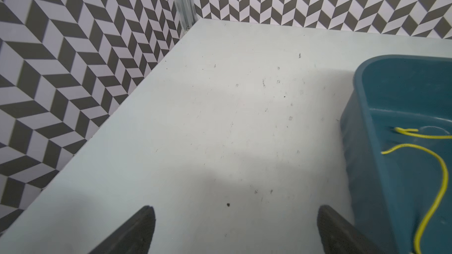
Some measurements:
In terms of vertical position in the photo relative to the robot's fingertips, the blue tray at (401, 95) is further up.
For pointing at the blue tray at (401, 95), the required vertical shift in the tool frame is up.
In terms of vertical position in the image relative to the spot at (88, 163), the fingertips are further down.
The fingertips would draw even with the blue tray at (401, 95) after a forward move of 12.6 cm.
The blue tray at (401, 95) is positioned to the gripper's right.
